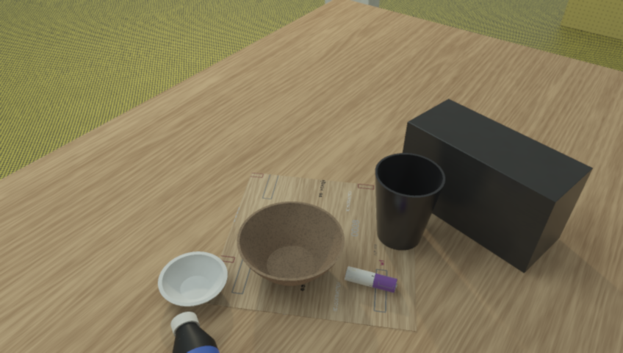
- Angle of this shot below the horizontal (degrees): 40°
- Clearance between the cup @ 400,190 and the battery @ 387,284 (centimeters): 5.8 centimeters
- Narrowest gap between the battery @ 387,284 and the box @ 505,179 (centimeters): 14.3 centimeters
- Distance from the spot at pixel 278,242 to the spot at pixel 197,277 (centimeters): 11.9 centimeters
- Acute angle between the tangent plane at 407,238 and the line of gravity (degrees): 7°
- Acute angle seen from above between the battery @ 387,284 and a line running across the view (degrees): 18°
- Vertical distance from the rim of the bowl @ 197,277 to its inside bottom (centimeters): 2.0 centimeters
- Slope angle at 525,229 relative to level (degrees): 90°
